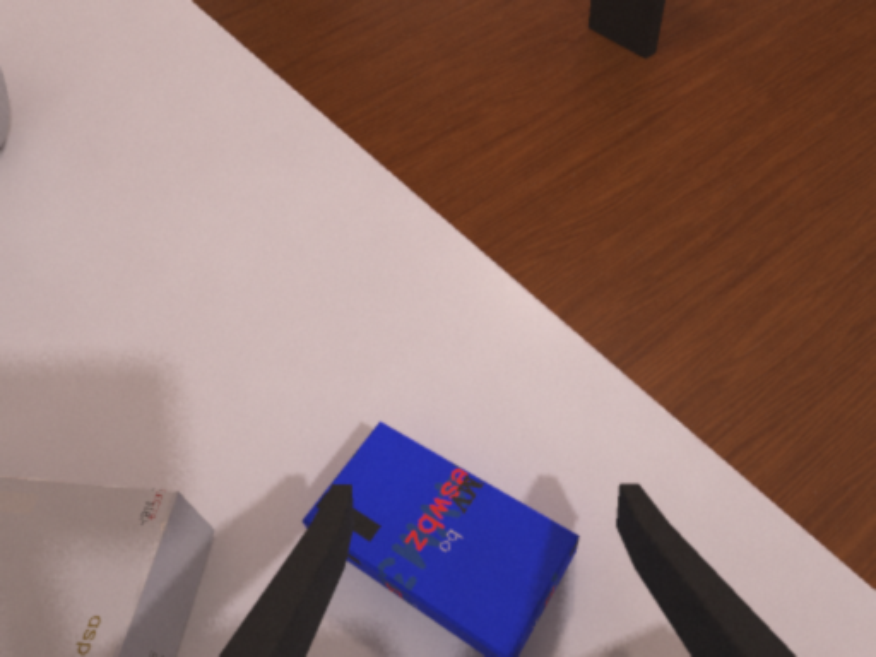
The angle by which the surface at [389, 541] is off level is 0°.
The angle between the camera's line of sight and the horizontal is 53°.
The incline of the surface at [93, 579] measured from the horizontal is 0°.
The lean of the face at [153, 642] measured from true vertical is 0°.
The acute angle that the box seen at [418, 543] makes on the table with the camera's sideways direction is 34°.
